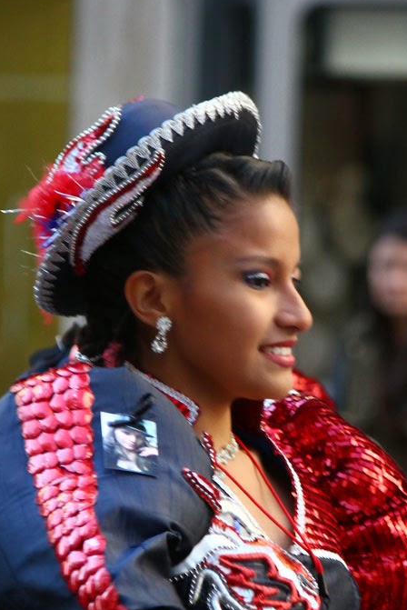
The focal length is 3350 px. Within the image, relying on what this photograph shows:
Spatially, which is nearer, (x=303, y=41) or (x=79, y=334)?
(x=79, y=334)

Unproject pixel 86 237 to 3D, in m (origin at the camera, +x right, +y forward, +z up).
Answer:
(-0.15, 4.39, 0.09)

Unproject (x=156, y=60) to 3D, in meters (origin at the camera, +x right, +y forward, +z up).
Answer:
(-0.21, 15.00, 1.09)

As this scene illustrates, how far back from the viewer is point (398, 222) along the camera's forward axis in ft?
39.2

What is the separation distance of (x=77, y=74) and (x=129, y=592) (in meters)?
11.5

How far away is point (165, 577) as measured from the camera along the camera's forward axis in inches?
154

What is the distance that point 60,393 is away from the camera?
4.12 metres

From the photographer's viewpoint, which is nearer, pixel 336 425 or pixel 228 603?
pixel 228 603

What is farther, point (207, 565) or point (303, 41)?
point (303, 41)

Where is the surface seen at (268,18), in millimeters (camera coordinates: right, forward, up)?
(296, 15324, 1304)

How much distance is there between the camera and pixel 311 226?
617 inches

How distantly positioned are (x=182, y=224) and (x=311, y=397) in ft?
2.76

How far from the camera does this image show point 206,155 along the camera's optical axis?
440cm

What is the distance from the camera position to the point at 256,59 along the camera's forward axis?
15571 millimetres

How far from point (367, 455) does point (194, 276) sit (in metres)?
0.66

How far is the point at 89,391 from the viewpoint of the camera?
413 cm

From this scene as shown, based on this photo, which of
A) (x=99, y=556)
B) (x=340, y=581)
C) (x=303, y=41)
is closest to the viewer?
(x=99, y=556)

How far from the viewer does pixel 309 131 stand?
51.6 feet

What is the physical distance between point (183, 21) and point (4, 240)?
11.0 feet

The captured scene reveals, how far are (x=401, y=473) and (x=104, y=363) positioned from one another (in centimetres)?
65

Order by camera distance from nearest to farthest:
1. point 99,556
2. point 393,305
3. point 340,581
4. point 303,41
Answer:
1. point 99,556
2. point 340,581
3. point 393,305
4. point 303,41

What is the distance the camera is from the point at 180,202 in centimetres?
435

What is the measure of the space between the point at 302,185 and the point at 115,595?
12.0 metres
